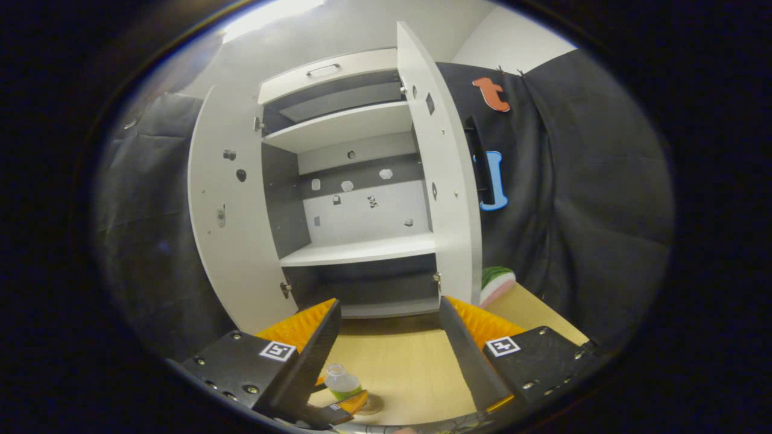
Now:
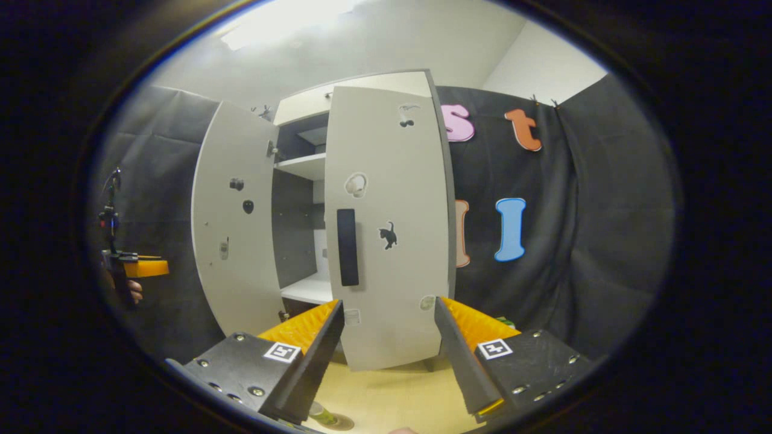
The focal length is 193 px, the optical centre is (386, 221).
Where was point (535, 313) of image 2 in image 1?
[530, 263]
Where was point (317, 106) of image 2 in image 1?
[298, 84]
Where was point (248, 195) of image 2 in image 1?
[241, 165]
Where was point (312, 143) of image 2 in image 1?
[292, 120]
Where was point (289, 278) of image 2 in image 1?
[286, 249]
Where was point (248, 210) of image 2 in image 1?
[242, 178]
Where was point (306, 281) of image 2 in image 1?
[303, 250]
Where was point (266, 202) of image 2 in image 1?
[257, 172]
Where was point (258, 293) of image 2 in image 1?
[257, 264]
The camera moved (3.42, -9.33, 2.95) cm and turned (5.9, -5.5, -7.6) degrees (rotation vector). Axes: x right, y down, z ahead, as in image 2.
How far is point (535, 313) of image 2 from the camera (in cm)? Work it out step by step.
In image 1: (530, 263)
Lens distortion: too large to triangulate
Estimated depth ~ 66.6 cm
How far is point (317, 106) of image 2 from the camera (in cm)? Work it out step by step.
In image 1: (298, 84)
Lens distortion: too large to triangulate
Estimated depth ~ 45.8 cm
